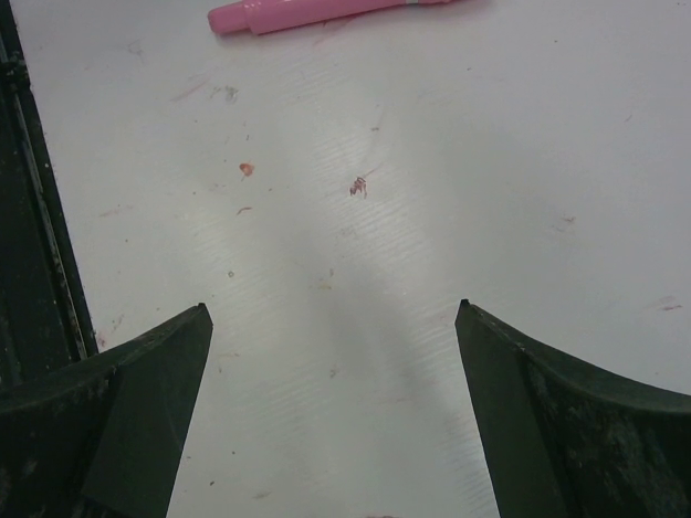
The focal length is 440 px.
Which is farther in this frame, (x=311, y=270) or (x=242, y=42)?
(x=242, y=42)

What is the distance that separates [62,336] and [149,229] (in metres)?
0.11

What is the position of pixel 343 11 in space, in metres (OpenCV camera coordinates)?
(-0.002, -0.203, 0.352)

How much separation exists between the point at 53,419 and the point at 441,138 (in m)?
0.31

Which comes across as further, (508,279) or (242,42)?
(242,42)

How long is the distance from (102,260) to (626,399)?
0.37 meters

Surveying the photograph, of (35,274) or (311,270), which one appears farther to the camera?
(35,274)

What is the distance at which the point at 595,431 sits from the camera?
0.214ft

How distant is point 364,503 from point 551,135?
0.955 ft

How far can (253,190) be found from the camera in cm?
34.3

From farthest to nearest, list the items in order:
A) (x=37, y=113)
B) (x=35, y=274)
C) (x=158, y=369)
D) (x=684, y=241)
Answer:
(x=37, y=113) → (x=35, y=274) → (x=684, y=241) → (x=158, y=369)

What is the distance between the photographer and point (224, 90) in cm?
36.9

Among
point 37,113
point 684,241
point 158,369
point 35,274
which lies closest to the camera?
point 158,369

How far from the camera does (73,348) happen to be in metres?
0.34

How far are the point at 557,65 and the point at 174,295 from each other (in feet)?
1.14

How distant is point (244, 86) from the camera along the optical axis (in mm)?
368

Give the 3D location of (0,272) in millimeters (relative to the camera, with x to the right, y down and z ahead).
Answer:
(-286, 11, 358)

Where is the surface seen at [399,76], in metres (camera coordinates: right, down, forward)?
(0.044, -0.147, 0.349)

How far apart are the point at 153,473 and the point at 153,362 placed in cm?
2.7

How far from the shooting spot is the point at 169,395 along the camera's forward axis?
4.58 inches

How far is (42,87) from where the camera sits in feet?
1.30

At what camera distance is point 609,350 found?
0.920ft

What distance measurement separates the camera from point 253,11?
1.152 ft
